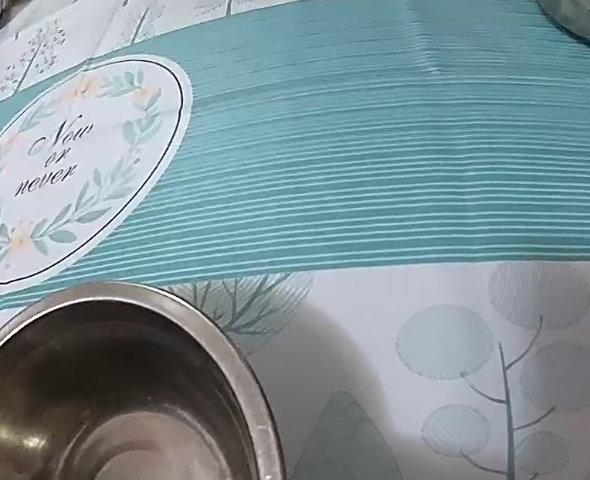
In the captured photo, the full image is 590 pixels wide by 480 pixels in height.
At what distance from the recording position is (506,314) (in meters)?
0.167

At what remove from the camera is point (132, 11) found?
386 millimetres

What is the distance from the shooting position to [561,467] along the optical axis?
0.133 meters

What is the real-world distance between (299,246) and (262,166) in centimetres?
5.3

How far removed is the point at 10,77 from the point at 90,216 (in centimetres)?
27.6

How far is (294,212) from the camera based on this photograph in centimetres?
21.4

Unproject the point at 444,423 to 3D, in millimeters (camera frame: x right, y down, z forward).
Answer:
(54, 62, 151)

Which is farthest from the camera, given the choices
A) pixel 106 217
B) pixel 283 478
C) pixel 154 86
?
pixel 154 86

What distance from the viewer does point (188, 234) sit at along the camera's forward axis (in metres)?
0.222

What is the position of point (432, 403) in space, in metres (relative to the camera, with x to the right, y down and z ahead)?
(0.050, 0.056, 0.156)

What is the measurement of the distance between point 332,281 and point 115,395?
9.8 cm

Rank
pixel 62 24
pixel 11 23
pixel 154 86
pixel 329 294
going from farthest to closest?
1. pixel 11 23
2. pixel 62 24
3. pixel 154 86
4. pixel 329 294

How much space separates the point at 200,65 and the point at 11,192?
0.153 metres

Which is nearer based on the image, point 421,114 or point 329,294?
point 329,294

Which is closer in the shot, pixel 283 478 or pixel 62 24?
pixel 283 478

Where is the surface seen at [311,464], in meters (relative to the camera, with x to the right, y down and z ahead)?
(0.007, 0.078, 0.153)

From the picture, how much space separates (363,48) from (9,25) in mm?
508

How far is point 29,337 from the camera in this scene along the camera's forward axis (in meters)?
0.154

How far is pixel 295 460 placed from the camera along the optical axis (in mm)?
155

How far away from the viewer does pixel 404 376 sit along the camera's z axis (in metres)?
0.164

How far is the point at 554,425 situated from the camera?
0.141m

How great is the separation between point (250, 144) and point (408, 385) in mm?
146

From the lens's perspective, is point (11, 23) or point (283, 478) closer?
point (283, 478)
